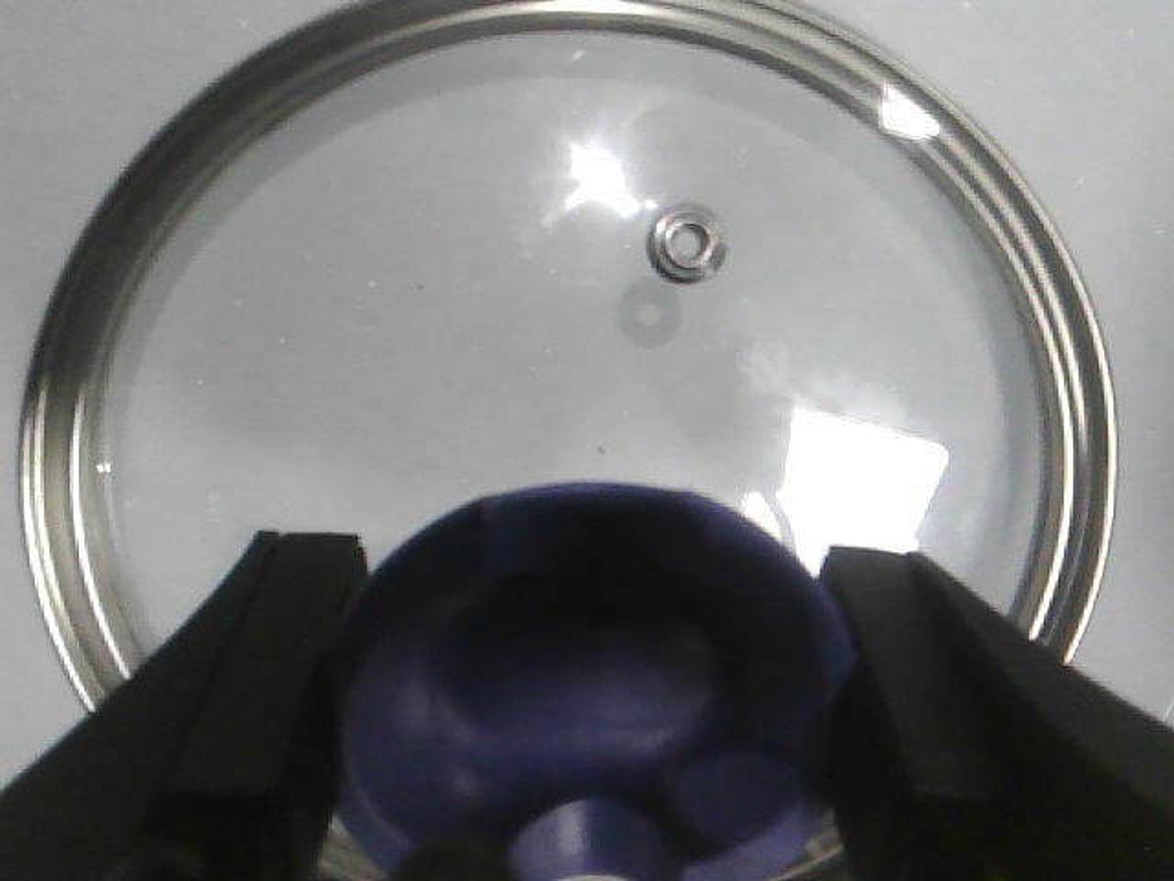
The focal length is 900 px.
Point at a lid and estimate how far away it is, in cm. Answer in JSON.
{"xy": [459, 252], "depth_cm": 14.5}
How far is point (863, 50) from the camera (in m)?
0.137
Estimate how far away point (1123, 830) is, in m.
0.068
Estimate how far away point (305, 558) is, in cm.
9.9
